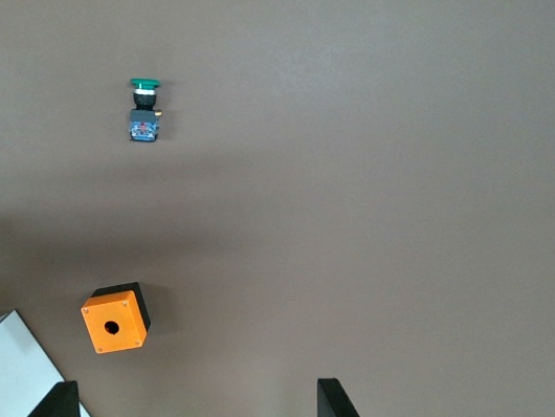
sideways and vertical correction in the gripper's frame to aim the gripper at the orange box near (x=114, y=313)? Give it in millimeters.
Left: 144 mm / down: 94 mm
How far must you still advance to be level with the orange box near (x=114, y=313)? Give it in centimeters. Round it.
41 cm
